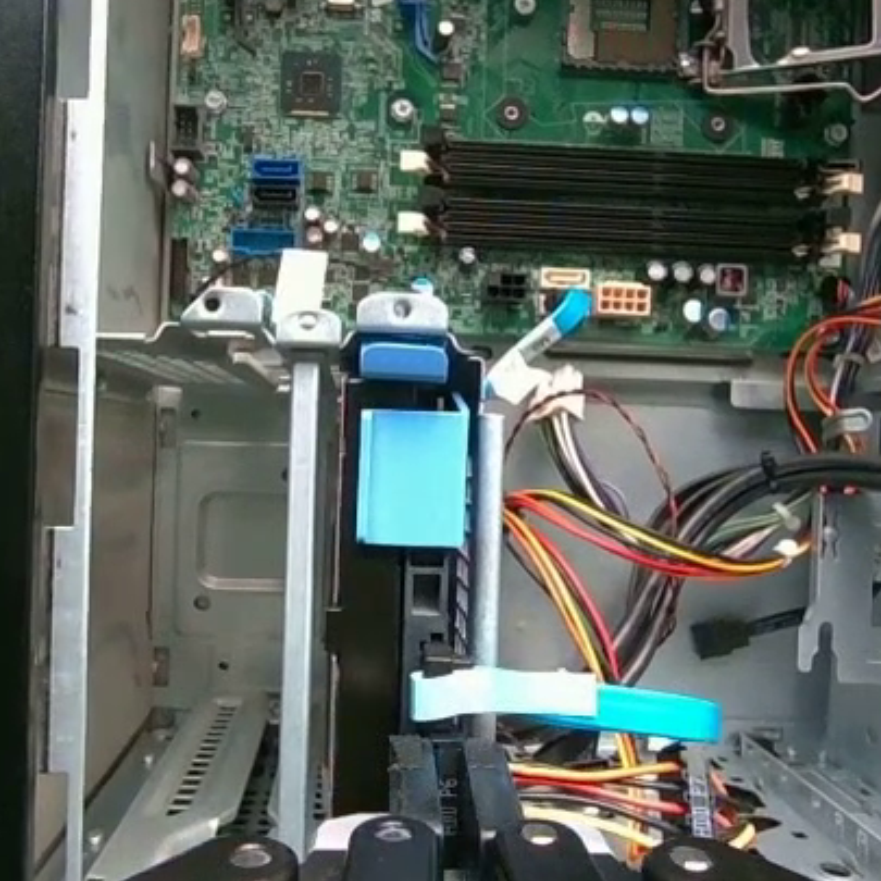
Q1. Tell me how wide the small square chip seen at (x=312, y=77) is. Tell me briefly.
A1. That'd be about 0.8 inches.

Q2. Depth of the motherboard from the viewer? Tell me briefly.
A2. That's 12.0 inches.

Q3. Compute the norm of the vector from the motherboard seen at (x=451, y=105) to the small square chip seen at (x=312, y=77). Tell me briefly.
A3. ~2.0 inches

